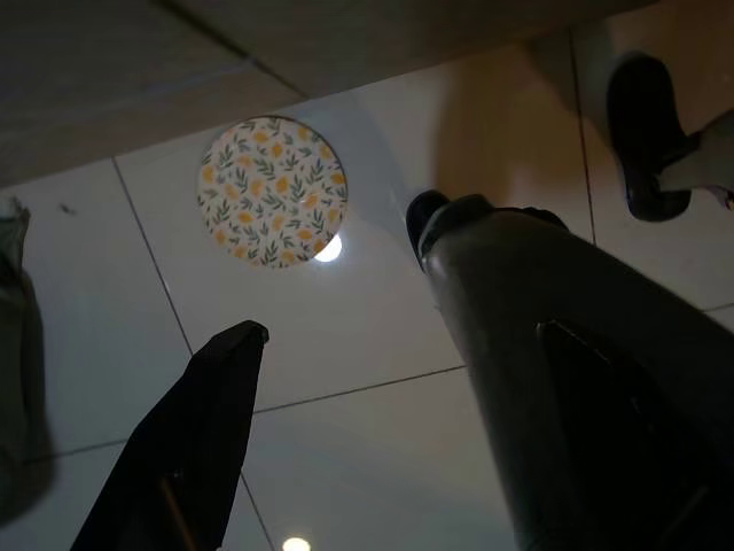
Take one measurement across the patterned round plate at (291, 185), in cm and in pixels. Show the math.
Real size ≈ 19.5 cm
Edges: (203, 215), (342, 168)
Size in pixels = √((342 − 203)² + (215 − 168)²) = 147 px
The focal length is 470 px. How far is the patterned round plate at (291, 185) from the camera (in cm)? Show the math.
Distance from the camera = focal length × real size / size in pixels = 470 × 19.5 / 147 = 62.3 cm
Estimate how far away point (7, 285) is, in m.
0.629
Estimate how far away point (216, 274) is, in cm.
64.2
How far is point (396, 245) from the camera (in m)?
0.633
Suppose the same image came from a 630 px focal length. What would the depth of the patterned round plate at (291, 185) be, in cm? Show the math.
Distance from the camera = focal length × real size / size in pixels = 630 × 19.5 / 147 = 83.6 cm
